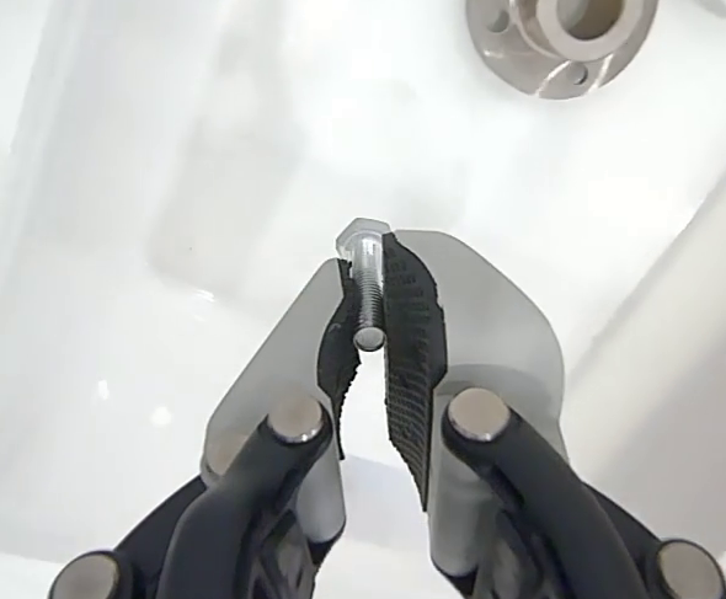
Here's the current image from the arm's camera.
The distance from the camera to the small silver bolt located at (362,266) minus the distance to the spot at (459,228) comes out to -7.6 centimeters.
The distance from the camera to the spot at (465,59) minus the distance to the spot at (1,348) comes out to -4.4 centimeters.
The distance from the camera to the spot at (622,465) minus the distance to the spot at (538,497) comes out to 18.2 centimeters.
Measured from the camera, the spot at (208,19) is 16.5 centimeters away.
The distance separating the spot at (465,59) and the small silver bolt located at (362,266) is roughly 8.6 centimeters.
